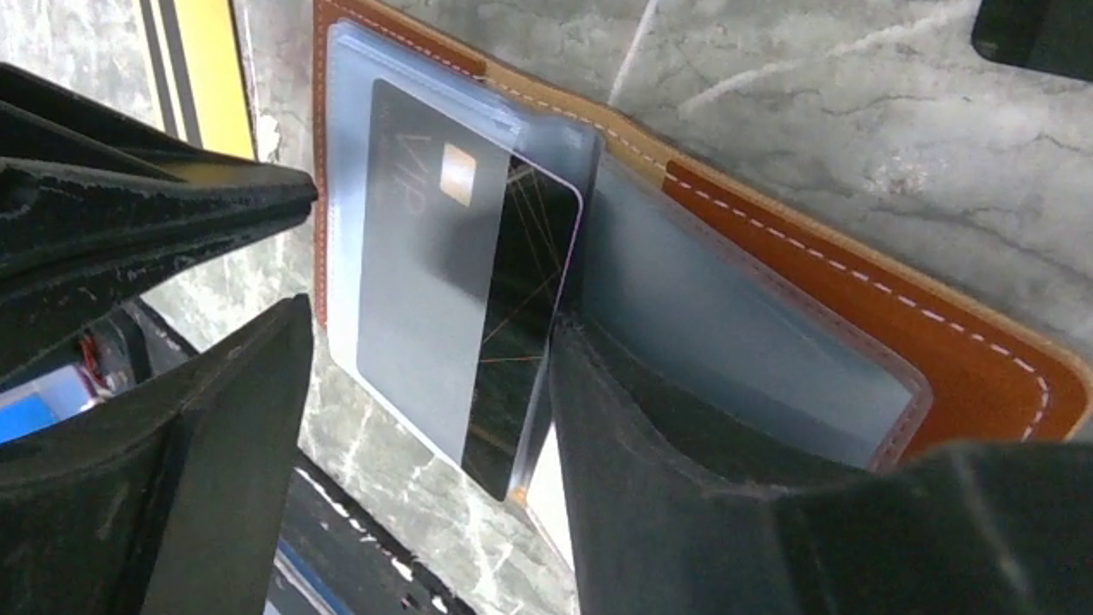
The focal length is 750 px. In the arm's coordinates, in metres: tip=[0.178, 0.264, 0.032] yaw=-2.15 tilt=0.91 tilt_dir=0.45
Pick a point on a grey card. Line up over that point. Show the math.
Grey card: pixel (453, 260)
Where the gripper would land: (467, 296)
Gap right in the picture ≈ -0.004 m
Gap up in the picture ≈ 0.007 m
Picture right, in the arm's axes = (cos(yaw), sin(yaw)) = (cos(-2.15), sin(-2.15)) = (-0.547, -0.837)
Picture up, in the arm's axes = (-sin(yaw), cos(yaw)) = (0.837, -0.547)
Move = gap right · picture right + gap up · picture up = -0.004 · (-0.547, -0.837) + 0.007 · (0.837, -0.547) = (0.008, 0.000) m
Goal = tip + move = (0.178, 0.264) + (0.008, 0.000) = (0.186, 0.264) m
Distance to move = √(0.008² + 0.000²) = 0.008 m
Lined up before moving (within 0.02 m)? 0.008 < 0.02, so yes
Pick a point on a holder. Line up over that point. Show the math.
Holder: pixel (918, 329)
Where the gripper would land: (467, 296)
Gap right in the picture ≈ 0.077 m
Gap up in the picture ≈ 0.024 m, after correcting for the viewing angle (in raw pixels, the point is below the landing spot)
Picture right, in the arm's axes = (cos(yaw), sin(yaw)) = (cos(-2.15), sin(-2.15)) = (-0.547, -0.837)
Picture up, in the arm's axes = (-sin(yaw), cos(yaw)) = (0.837, -0.547)
Move = gap right · picture right + gap up · picture up = 0.077 · (-0.547, -0.837) + 0.024 · (0.837, -0.547) = (-0.022, -0.078) m
Goal = tip + move = (0.178, 0.264) + (-0.022, -0.078) = (0.156, 0.186) m
Distance to move = √((-0.022)² + (-0.078)²) = 0.081 m
Lined up before moving (within 0.02 m)? 0.081 ≥ 0.02, so no
